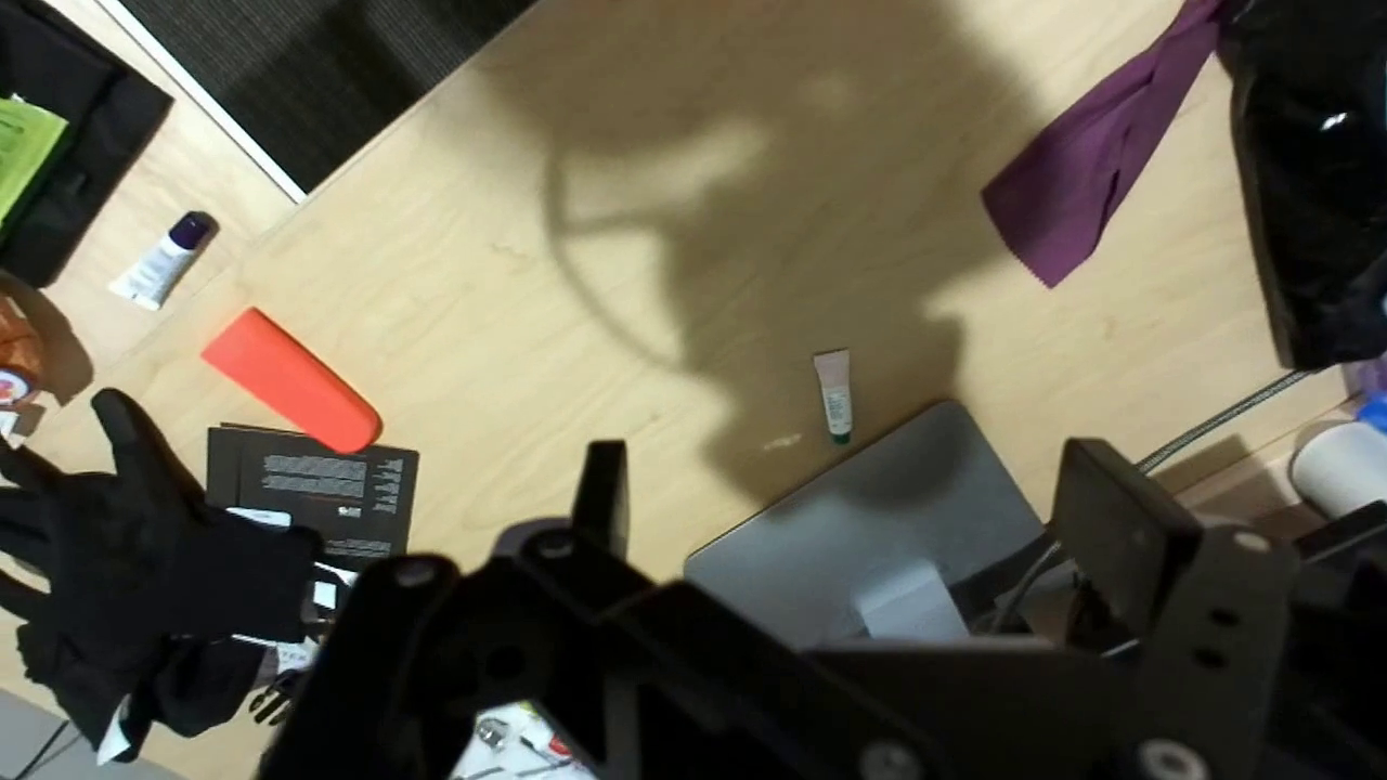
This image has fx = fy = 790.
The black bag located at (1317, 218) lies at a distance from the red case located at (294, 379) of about 25 inches.
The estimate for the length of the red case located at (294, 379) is 4 inches.
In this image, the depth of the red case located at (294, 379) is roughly 19 inches.
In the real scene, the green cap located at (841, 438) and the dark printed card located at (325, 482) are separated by 14 inches, point to point.
